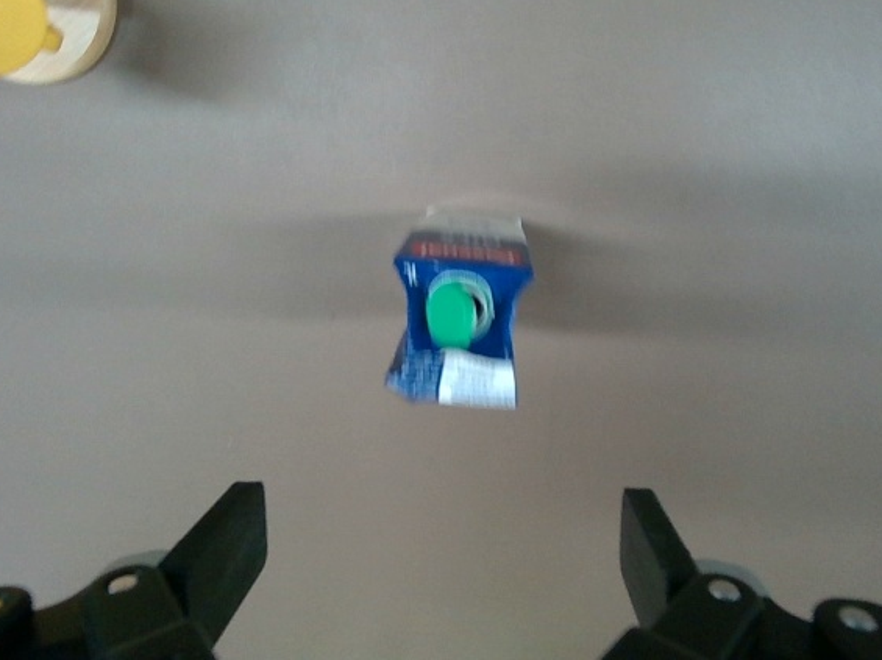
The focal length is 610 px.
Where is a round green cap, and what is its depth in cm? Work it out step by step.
Position in the image: (451, 309)
Edges: (451, 283), (451, 347)
Span in the image = 347 − 283 = 64 px
True span ≈ 3.2 cm
Distance from the camera = focal length × true span / span in the image = 610 × 3.2 / 64 = 30.5 cm
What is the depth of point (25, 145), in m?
0.473
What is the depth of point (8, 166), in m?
0.477
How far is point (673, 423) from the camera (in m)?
0.530
